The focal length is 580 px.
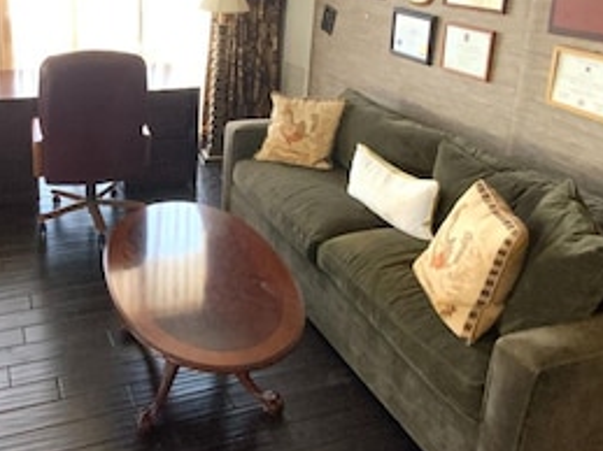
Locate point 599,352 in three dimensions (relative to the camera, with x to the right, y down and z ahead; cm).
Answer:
(75, 30, 184)

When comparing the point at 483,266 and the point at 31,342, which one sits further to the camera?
the point at 31,342

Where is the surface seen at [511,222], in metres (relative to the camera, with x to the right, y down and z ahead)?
(0.61, -0.04, 2.01)

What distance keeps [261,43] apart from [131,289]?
9.13 ft

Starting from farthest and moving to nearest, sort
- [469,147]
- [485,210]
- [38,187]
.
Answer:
[38,187] > [469,147] > [485,210]

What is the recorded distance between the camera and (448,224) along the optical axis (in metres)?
2.21

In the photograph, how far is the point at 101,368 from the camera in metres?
2.32

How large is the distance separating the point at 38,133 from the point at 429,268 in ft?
6.92

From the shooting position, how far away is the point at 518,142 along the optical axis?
275cm

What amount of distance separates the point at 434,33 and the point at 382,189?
2.99 feet

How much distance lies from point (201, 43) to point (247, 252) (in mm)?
2351

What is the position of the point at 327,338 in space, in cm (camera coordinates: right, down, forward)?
(6, 43, 262)

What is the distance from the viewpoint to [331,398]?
7.96 ft

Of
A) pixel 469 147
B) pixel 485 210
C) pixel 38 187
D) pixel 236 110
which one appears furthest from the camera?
pixel 236 110

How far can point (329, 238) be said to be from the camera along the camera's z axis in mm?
2564

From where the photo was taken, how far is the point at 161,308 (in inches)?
78.3

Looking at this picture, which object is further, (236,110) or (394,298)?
(236,110)

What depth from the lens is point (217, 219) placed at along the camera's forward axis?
8.55 feet

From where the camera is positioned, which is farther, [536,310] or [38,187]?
[38,187]

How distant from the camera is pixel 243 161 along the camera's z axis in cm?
321

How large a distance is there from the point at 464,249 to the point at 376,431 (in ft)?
2.42

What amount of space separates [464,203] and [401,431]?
2.75ft

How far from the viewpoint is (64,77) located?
2669 mm
